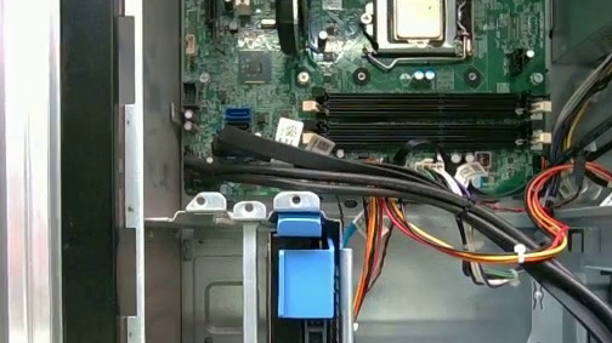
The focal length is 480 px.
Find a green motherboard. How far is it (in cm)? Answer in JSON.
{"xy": [236, 64], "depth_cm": 32.2}
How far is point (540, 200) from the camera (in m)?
0.310
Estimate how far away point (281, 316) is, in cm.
18.4
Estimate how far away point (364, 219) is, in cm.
27.6
